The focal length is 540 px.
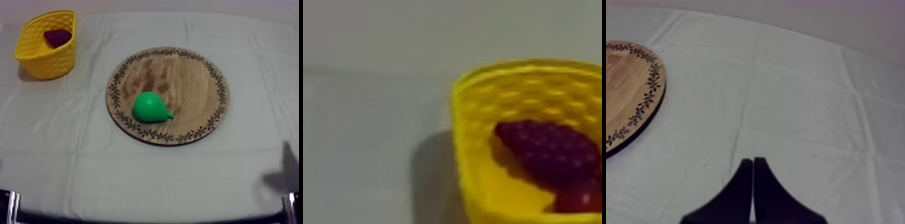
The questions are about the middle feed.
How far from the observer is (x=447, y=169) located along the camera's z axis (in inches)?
23.51

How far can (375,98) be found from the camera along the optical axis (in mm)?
732

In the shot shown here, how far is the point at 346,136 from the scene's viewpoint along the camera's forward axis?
0.668 metres

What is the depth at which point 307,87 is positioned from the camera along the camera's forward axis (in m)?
0.776

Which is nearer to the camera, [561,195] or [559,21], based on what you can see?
[561,195]

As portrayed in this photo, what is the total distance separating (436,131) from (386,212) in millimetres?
141

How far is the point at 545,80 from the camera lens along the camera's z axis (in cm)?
58.0

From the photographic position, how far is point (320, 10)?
0.751 metres

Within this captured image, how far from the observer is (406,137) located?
655 mm

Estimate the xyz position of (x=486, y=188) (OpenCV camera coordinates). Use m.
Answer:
(0.035, 0.081, 0.560)

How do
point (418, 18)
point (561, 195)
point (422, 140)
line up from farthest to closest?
point (418, 18) > point (422, 140) > point (561, 195)

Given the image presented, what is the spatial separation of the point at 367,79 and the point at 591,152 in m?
0.367

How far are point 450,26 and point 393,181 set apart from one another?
0.245m

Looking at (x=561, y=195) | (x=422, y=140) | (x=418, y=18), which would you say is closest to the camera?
(x=561, y=195)

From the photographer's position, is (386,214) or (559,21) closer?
(386,214)

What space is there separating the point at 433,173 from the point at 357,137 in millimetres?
126

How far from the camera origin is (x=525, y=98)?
588 mm

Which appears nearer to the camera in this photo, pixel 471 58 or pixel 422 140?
pixel 422 140

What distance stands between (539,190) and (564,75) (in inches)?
5.03

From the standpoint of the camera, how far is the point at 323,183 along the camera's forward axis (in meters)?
0.599

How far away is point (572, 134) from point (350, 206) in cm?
24.9

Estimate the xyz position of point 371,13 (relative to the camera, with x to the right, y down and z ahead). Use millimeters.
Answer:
(-116, -138, 740)

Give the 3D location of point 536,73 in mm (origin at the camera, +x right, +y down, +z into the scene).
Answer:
(90, -41, 575)
